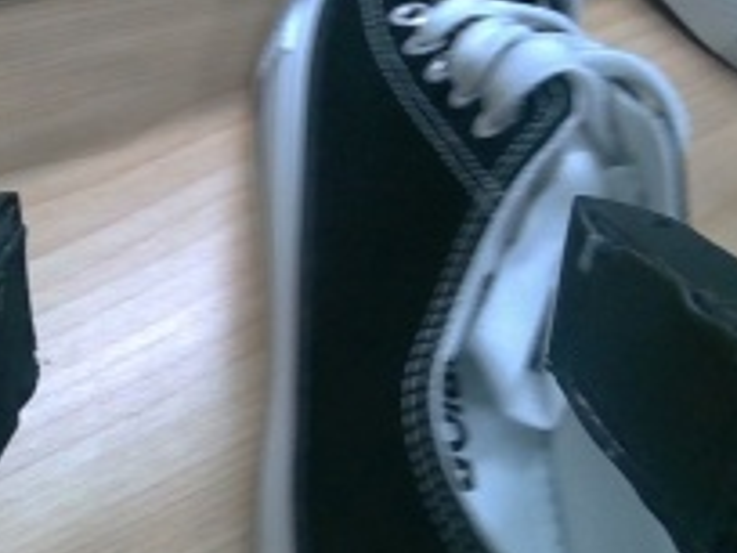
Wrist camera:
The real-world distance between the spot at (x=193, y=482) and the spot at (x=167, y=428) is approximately 13mm.
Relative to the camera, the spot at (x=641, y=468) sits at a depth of 95mm.
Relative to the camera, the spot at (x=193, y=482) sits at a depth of 165mm.
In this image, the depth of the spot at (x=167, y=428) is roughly 168mm.
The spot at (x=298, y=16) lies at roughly 214mm from the camera.
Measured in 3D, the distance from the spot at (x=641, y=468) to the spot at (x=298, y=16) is 160mm.
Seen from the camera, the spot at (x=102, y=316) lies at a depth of 175mm.
